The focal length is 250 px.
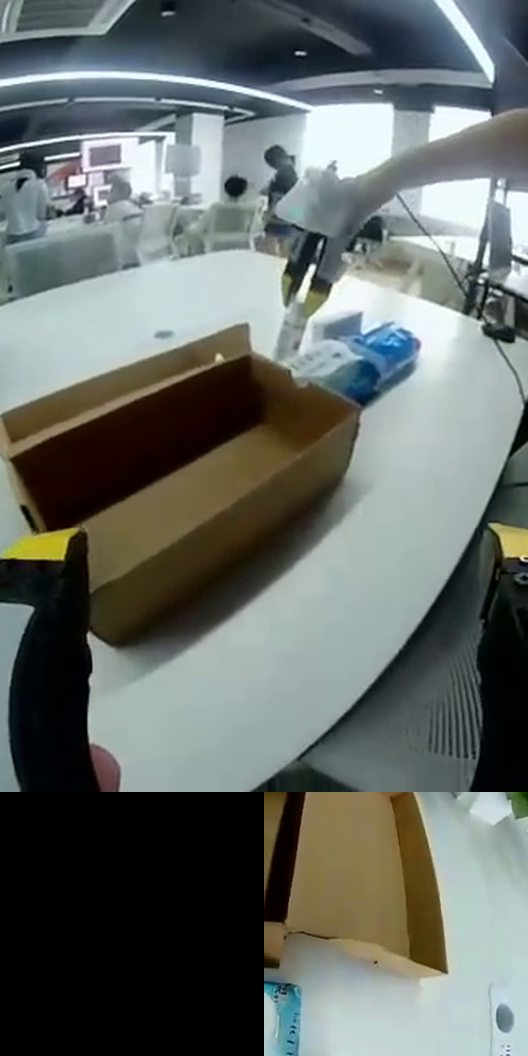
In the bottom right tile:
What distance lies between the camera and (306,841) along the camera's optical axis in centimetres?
17.8

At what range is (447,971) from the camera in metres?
0.241

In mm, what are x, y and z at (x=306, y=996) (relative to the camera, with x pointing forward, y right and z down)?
(211, -81, 65)

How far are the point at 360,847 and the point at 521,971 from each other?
0.306 meters

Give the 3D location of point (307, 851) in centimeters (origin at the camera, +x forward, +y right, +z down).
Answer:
(17.6, -6.1, -5.7)

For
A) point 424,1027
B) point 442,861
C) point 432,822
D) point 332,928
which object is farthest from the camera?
point 432,822

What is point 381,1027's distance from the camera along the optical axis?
0.231 m

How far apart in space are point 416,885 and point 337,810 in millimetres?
122

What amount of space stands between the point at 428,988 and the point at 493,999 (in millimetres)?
114

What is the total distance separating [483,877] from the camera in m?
0.424

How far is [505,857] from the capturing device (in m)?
0.513

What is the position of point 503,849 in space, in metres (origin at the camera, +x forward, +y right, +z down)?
(0.525, 0.248, -0.179)

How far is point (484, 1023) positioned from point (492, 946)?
4.51 inches

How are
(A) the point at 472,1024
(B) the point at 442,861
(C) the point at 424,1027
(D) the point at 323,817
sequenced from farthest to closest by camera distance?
(B) the point at 442,861, (A) the point at 472,1024, (C) the point at 424,1027, (D) the point at 323,817

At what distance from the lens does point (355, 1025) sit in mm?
220

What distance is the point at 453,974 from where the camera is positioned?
301 millimetres

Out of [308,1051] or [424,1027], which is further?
[424,1027]

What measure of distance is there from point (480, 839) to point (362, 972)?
0.398 meters

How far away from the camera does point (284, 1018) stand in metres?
0.151

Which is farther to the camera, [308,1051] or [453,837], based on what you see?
[453,837]

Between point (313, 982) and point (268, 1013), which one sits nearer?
point (268, 1013)

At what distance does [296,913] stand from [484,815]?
0.528 meters

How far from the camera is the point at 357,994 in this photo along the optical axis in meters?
0.234
